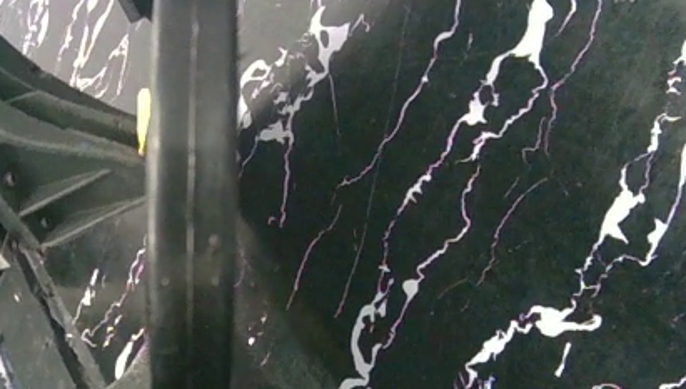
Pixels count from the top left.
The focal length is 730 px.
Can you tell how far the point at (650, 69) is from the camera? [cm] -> 24.1 cm
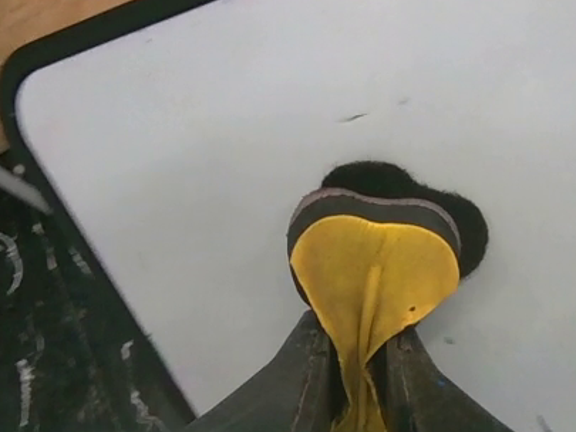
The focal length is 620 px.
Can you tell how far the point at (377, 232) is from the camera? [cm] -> 11.6 cm
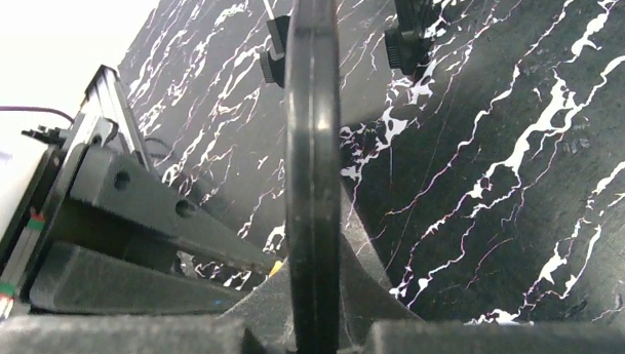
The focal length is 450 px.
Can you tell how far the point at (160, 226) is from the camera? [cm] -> 18.4 cm
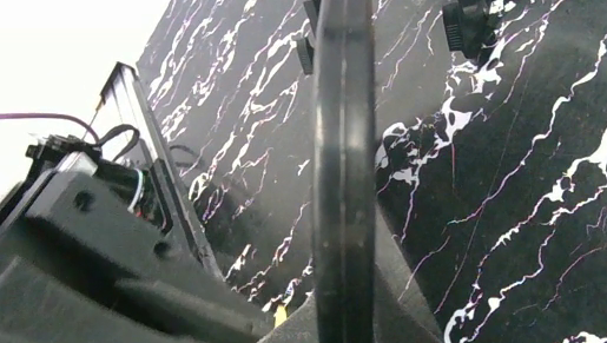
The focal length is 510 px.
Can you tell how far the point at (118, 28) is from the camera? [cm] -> 84.2 cm
